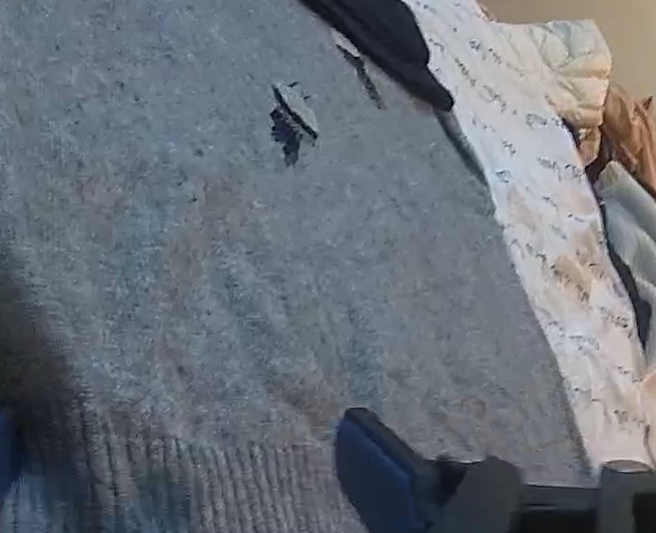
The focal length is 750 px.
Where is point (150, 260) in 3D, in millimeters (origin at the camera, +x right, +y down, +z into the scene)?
(-49, -1, 201)

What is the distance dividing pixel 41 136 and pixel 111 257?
0.038m

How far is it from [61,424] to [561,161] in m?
0.788

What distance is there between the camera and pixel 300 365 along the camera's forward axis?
0.771ft

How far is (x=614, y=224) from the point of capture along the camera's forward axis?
103.0cm

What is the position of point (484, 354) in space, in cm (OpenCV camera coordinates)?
(8.4, 4.6, 39.1)

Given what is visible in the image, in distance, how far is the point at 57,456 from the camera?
137 mm

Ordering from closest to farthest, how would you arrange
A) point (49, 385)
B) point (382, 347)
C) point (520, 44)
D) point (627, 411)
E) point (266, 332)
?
point (49, 385)
point (266, 332)
point (382, 347)
point (627, 411)
point (520, 44)

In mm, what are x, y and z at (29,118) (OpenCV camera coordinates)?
(-78, -40, 184)

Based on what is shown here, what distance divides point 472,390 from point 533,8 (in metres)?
2.056

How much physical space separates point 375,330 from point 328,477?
8.8cm

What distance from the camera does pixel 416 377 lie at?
301 millimetres

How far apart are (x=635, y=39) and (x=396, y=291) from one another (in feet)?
7.009

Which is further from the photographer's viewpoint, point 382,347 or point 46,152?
point 382,347

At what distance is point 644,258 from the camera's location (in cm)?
96.7

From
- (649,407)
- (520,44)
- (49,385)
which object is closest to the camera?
(49,385)

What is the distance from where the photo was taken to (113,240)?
0.638 ft

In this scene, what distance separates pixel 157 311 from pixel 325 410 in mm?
68

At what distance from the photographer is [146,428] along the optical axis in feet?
0.542

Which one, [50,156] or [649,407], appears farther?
[649,407]

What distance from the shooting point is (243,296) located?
23.1cm

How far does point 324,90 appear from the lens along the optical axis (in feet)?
1.322

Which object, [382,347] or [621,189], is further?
[621,189]
